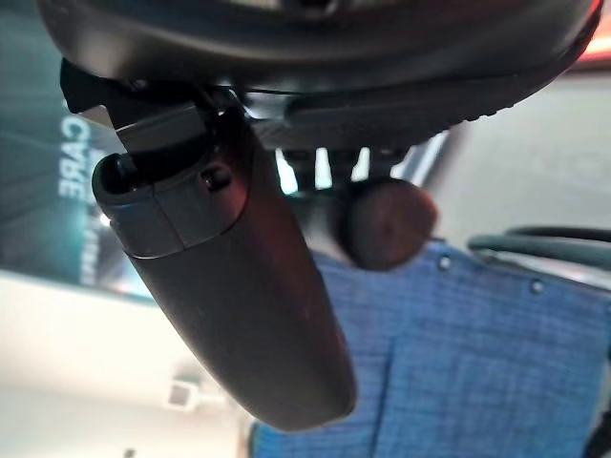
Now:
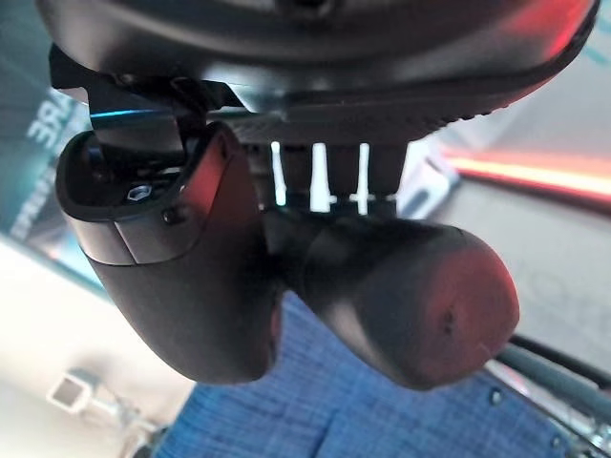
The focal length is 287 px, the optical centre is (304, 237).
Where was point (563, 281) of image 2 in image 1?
[606, 155]
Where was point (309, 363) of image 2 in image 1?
[359, 306]
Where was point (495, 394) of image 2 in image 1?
[536, 284]
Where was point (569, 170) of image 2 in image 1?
hidden
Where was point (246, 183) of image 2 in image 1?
moved
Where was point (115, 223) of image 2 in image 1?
moved
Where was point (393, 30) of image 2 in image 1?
on the gripper
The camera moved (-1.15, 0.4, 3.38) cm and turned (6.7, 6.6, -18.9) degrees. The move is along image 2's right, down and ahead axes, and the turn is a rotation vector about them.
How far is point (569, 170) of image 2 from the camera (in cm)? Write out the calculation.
In image 1: hidden, so can't triangulate
Depth by eye ≈ 80.4 cm
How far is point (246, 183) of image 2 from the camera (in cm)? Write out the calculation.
In image 1: it moved, so can't triangulate
Depth by eye ≈ 7.2 cm
